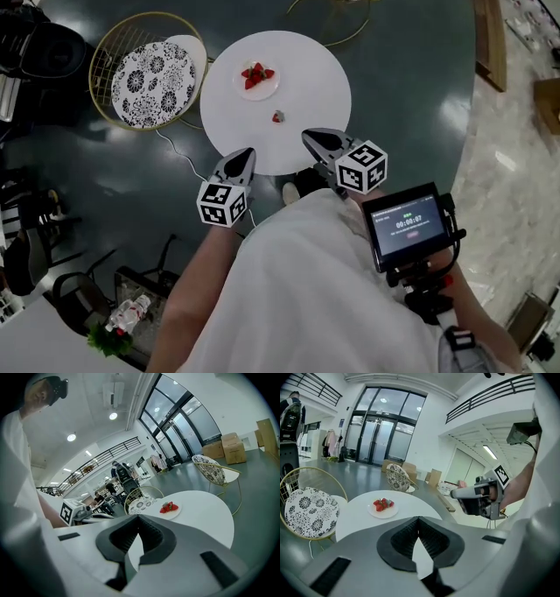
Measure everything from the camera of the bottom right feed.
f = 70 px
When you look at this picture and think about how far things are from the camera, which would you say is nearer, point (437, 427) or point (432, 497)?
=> point (432, 497)
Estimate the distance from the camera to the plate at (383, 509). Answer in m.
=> approx. 0.30 m
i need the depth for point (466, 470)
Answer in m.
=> approx. 4.30 m
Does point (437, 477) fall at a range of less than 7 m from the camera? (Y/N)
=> Y
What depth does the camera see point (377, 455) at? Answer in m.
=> approx. 3.09 m
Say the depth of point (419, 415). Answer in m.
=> approx. 2.52 m
